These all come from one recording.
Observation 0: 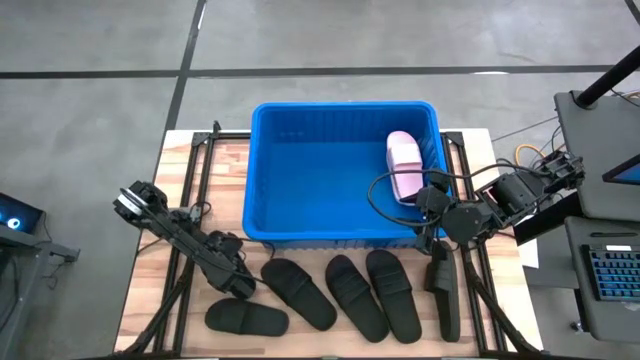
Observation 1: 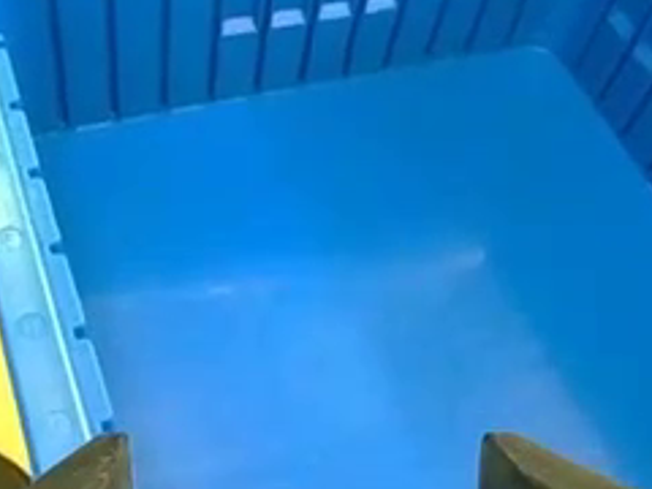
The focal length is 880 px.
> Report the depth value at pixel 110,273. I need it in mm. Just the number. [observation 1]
492
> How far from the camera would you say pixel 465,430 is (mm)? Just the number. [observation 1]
473
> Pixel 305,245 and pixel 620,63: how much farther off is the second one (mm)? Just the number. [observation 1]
84
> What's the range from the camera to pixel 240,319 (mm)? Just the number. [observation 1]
489
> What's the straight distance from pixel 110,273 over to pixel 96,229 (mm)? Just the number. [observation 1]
31
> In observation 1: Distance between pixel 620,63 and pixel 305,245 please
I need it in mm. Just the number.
250
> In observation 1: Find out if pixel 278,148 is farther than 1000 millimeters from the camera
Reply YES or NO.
NO
